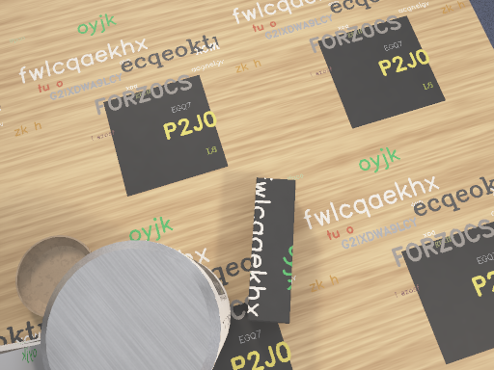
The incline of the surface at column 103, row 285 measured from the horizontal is 0°.
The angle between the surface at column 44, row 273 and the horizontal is 0°.
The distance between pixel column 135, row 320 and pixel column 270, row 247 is 10.7 cm.
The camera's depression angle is 76°.
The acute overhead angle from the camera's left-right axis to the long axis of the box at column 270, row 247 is 86°.
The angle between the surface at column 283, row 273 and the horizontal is 0°.
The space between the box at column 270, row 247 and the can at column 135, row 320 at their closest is 1.1 cm.
